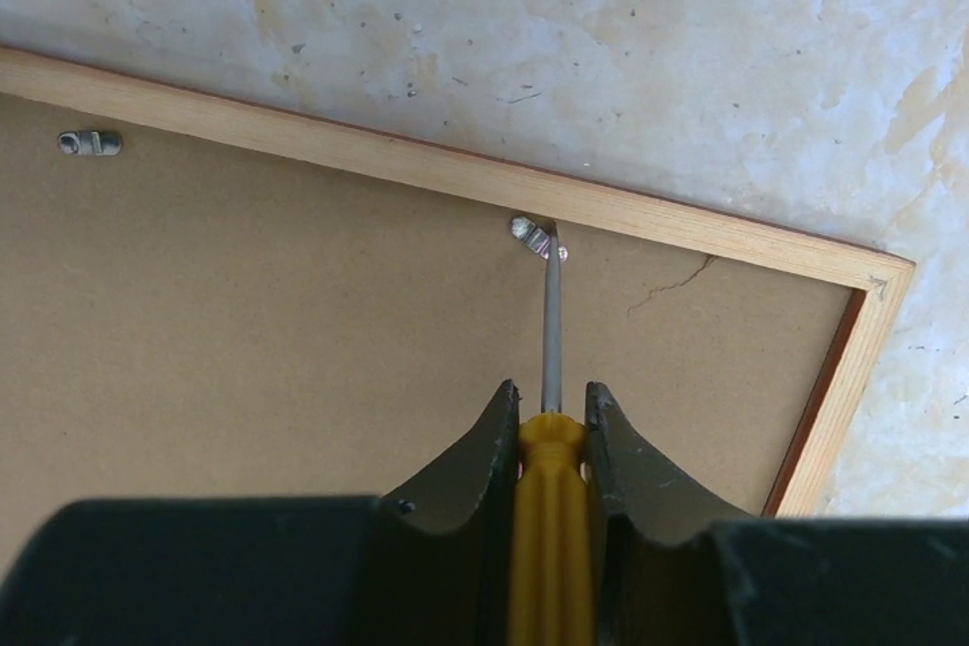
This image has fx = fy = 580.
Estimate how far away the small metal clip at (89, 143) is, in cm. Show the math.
Real size ≈ 2.3 cm
Edge pixels: (58, 143), (121, 143)
Size in the image = 121 - 58 = 63 px
Distance = focal length * real size / size in the image = 580 * 2.3 / 63 = 21.2 cm
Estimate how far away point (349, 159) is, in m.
0.200
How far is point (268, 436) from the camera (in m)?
0.238
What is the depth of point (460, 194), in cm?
20.4
